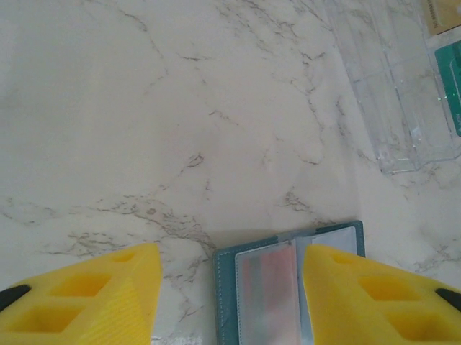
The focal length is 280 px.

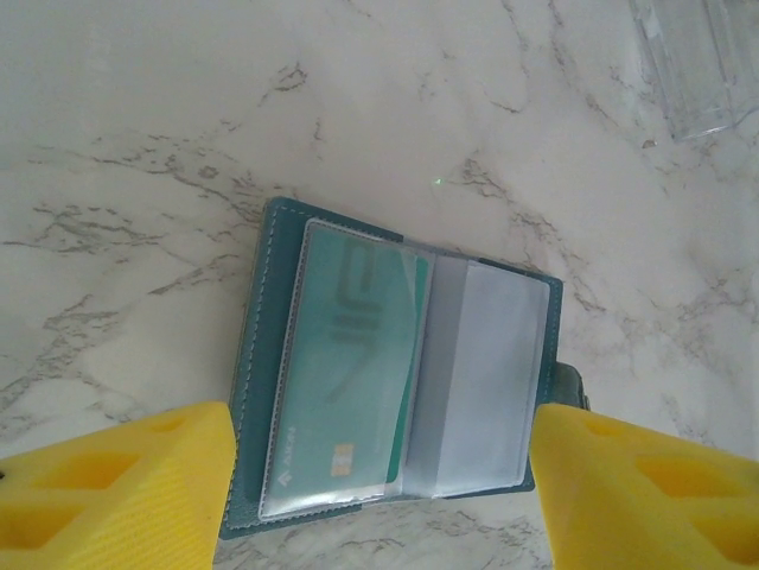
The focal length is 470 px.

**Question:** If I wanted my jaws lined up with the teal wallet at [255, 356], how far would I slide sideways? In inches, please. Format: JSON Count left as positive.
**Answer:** {"left_in": 1.5}

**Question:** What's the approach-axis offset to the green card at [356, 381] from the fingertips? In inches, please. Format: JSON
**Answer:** {"estimate_in": 2.1}

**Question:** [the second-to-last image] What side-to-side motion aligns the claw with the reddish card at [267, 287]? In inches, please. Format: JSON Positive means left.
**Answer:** {"left_in": -1.0}

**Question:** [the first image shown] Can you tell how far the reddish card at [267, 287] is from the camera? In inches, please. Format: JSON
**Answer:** {"estimate_in": 8.1}

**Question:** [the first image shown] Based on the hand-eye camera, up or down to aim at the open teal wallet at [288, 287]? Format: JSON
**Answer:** {"estimate": "down"}

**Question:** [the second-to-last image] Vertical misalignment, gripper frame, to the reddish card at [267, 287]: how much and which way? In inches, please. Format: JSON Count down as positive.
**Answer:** {"down_in": 4.0}

